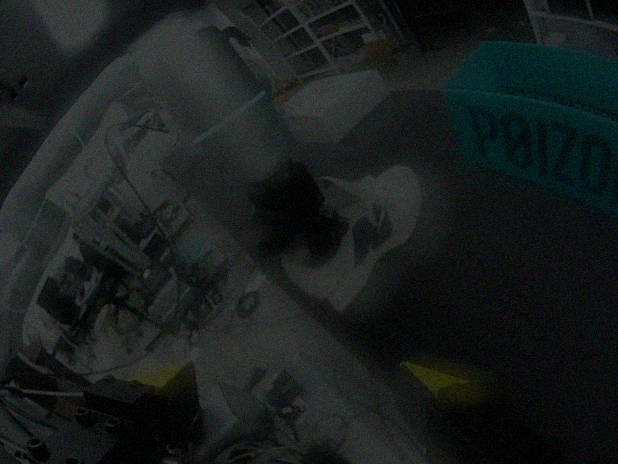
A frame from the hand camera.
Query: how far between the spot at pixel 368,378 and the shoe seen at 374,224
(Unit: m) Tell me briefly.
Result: Just about 0.871 m.
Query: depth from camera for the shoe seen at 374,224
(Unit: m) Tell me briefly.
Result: That's 0.412 m.
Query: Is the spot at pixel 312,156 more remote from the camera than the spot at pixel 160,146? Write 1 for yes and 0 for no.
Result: 0
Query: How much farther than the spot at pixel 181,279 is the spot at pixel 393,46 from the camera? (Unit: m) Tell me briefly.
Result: 1.066 m, approximately.
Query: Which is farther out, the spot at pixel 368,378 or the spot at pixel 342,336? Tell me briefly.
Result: The spot at pixel 368,378 lies farther out.
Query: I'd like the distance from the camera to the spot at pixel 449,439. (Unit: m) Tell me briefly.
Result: It's roughly 0.058 m from the lens.
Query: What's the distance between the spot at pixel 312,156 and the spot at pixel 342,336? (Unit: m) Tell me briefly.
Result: Best guess: 0.567 m.
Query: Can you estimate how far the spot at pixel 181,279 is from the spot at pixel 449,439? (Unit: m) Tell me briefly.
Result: Just about 2.229 m.
